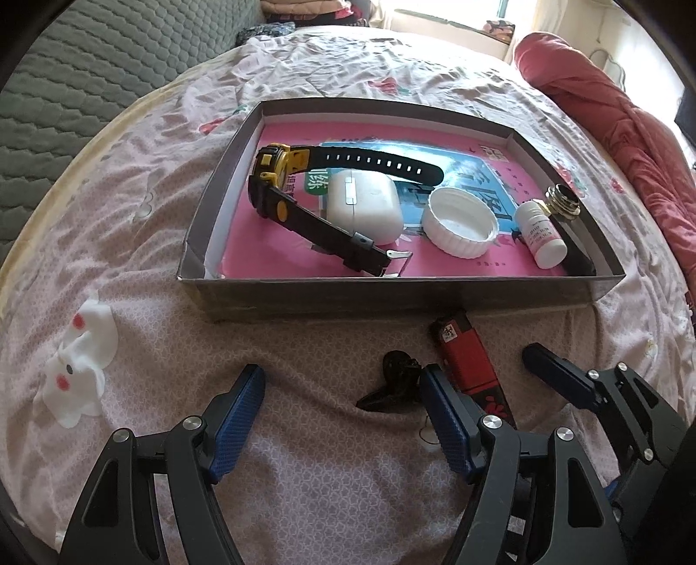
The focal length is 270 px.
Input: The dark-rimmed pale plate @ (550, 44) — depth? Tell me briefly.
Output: I can't spot any dark-rimmed pale plate.
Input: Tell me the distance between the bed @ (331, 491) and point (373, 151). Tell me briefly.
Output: It's about 20.7 cm.
